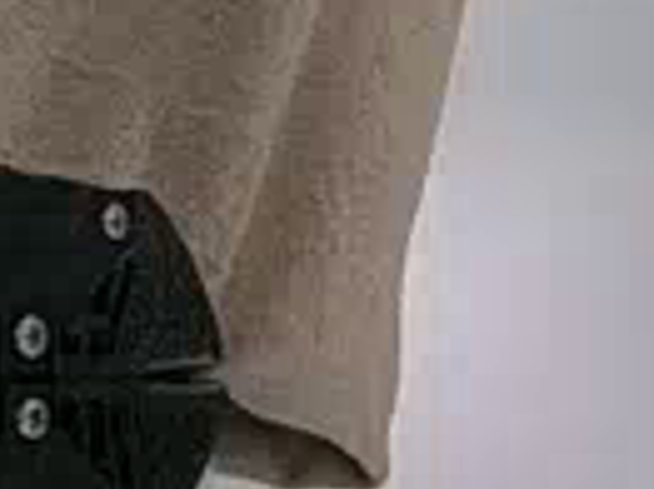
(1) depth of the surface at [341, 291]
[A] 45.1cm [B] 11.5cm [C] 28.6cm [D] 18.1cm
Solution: [C]
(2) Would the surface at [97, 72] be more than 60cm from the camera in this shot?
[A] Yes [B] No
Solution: [B]
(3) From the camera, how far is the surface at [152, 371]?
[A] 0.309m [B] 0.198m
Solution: [B]
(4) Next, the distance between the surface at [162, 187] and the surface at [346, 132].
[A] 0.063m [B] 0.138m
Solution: [A]
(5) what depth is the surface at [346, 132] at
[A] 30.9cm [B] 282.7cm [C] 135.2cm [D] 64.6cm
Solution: [A]
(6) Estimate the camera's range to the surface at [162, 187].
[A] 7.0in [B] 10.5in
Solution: [B]
